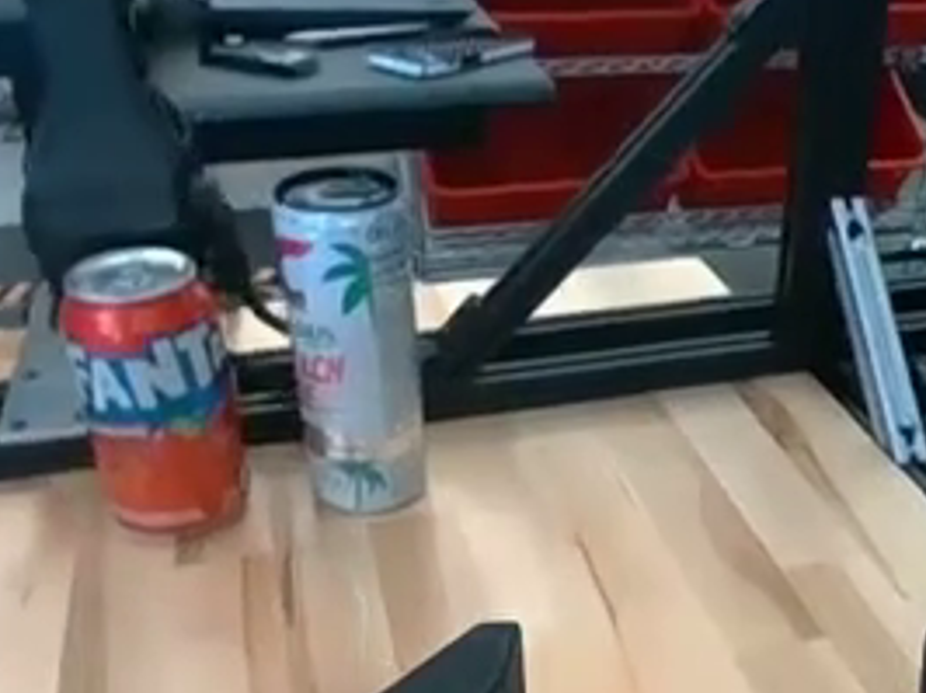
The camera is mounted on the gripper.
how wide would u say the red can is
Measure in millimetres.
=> 62 millimetres
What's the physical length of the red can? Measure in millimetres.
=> 126 millimetres
